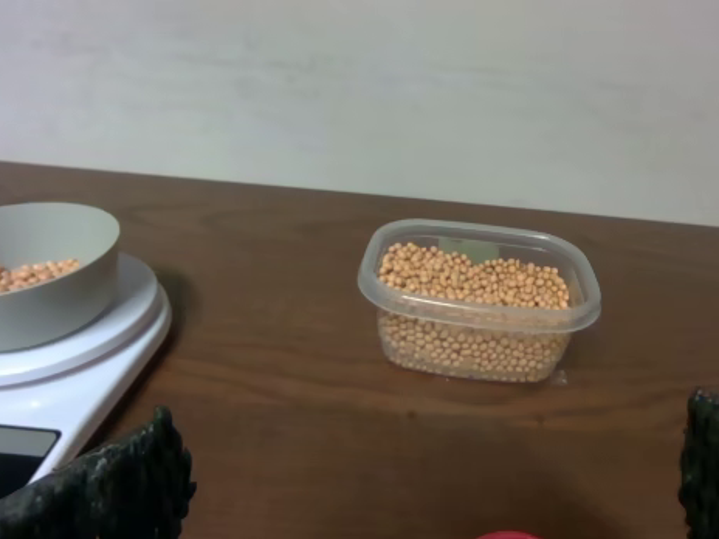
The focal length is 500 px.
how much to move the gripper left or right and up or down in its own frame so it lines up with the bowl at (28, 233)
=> Left: 0.270 m, then down: 0.043 m.
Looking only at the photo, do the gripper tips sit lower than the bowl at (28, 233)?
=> Yes.
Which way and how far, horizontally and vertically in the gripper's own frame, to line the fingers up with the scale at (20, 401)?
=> Left: 0.222 m, then down: 0.106 m.
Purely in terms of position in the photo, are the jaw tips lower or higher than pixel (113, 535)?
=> Higher.
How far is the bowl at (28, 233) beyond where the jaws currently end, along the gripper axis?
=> 0.248 m.
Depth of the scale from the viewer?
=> 0.275 m.
